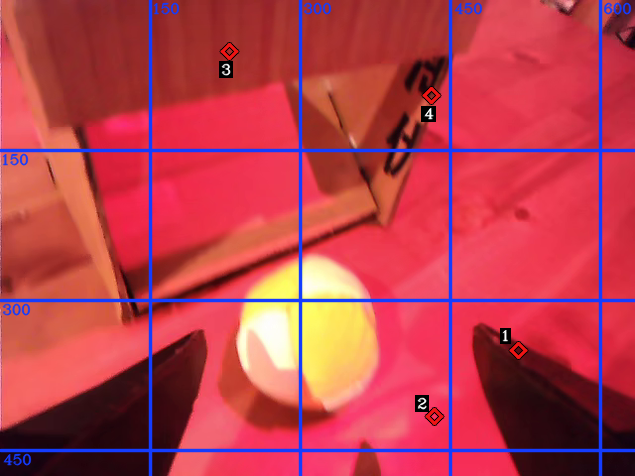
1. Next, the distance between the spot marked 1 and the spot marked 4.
128 millimetres
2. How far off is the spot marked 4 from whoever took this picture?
199 millimetres
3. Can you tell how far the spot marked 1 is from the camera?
109 millimetres
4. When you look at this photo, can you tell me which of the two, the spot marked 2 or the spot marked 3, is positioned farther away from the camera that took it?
The spot marked 2
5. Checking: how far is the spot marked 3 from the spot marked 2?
161 millimetres
